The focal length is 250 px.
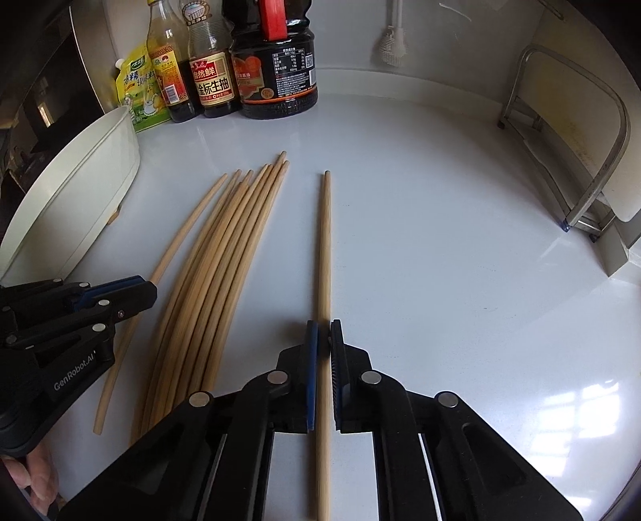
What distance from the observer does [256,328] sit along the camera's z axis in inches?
5.19

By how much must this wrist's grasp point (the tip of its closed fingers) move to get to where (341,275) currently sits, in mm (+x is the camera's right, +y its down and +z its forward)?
(10, -35, 17)

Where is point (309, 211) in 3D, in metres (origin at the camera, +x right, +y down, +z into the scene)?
(-0.009, -0.044, 0.172)

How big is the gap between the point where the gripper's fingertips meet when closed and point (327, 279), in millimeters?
35

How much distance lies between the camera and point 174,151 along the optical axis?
0.238 m

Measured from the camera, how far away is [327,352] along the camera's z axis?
0.122 metres

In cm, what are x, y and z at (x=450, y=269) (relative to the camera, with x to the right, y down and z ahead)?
(8.4, -0.2, 14.6)

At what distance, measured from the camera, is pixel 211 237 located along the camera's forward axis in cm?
16.0

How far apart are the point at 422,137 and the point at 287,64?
0.168m

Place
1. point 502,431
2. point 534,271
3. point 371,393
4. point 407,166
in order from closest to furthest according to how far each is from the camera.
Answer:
1. point 371,393
2. point 502,431
3. point 534,271
4. point 407,166

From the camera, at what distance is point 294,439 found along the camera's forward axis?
0.336 feet

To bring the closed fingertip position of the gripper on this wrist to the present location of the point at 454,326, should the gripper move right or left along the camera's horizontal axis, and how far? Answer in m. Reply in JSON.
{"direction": "right", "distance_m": 0.076}

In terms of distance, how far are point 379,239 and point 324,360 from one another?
0.085 meters

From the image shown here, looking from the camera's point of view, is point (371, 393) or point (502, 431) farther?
point (502, 431)

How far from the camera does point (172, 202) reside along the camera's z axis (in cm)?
18.8

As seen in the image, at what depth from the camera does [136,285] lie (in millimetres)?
119

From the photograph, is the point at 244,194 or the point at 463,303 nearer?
the point at 463,303

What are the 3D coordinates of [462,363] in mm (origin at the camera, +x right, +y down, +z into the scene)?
(79, 51, 116)

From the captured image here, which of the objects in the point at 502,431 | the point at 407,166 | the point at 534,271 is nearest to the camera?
the point at 502,431

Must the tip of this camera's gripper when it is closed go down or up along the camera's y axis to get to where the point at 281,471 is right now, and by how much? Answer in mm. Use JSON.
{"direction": "down", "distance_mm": 63}

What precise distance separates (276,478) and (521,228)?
0.255 m

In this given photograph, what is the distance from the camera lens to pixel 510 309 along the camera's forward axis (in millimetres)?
130

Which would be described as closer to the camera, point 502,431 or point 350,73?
point 502,431

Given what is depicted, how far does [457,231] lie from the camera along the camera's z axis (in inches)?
6.32

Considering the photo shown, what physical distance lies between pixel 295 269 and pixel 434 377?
0.102 meters

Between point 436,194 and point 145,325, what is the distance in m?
0.240

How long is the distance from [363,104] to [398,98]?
67 mm
